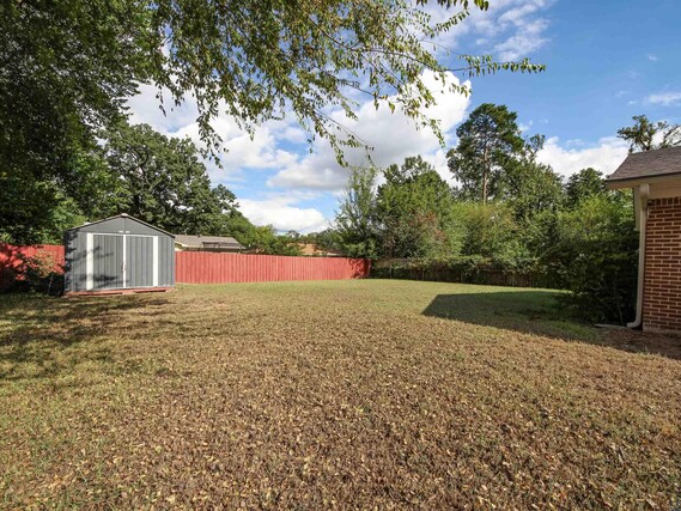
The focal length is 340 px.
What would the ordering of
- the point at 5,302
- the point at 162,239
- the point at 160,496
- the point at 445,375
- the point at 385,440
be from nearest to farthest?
the point at 160,496 → the point at 385,440 → the point at 445,375 → the point at 5,302 → the point at 162,239

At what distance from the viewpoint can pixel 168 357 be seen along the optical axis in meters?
4.25

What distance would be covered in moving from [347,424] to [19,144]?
29.4 feet

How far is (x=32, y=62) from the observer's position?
6.55 m

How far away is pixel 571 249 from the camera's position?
6703mm

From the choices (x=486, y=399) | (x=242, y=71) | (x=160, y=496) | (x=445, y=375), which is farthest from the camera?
(x=242, y=71)

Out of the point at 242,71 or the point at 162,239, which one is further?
the point at 162,239

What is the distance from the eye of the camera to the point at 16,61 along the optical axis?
20.9ft

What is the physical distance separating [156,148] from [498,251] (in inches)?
1295

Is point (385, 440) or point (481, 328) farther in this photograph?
point (481, 328)

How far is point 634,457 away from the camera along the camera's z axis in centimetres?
210

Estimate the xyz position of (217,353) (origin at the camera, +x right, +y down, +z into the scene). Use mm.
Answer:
(-1599, 1274, 4417)

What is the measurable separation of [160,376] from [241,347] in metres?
1.22

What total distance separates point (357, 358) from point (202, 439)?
210 centimetres

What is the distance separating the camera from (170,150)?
35002 mm

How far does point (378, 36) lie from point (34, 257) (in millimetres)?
14008

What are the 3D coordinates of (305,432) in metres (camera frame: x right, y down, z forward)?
(-0.25, 1.29, 2.48)

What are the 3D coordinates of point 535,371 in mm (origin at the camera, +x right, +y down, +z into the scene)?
(2054, 1223, 3578)

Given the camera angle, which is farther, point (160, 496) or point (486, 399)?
point (486, 399)

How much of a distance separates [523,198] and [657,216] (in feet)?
80.0

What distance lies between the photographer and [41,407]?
284cm

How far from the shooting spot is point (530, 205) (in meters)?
28.5

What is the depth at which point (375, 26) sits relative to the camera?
11.9 ft
